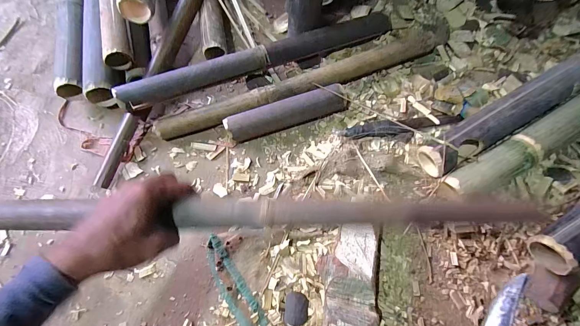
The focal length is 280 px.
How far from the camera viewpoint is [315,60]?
678 mm

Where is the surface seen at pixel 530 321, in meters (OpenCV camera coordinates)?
(0.407, 0.269, 0.467)

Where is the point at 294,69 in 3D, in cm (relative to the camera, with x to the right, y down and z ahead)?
(1.0, -23.0, 68.0)

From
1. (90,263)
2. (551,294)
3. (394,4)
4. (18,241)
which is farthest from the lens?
(394,4)

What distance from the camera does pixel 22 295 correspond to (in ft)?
0.755

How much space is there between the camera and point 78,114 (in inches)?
24.81

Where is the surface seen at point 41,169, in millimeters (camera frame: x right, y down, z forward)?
(-525, 13, 583)

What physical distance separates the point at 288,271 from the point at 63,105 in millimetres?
634

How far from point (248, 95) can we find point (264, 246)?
31.5 centimetres

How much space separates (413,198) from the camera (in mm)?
543

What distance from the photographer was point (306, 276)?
19.39 inches

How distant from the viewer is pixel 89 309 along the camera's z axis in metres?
0.483

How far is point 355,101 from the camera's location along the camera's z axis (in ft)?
2.086

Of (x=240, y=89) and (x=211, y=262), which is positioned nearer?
(x=211, y=262)

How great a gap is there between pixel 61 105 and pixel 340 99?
2.097 feet

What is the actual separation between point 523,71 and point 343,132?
1.508ft

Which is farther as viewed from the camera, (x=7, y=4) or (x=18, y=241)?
(x=7, y=4)

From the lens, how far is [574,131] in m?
0.519

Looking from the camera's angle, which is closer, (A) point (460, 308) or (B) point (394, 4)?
(A) point (460, 308)

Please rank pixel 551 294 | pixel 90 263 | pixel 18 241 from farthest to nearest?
pixel 18 241
pixel 551 294
pixel 90 263

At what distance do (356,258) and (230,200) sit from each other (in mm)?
261

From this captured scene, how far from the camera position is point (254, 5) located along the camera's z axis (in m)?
0.755
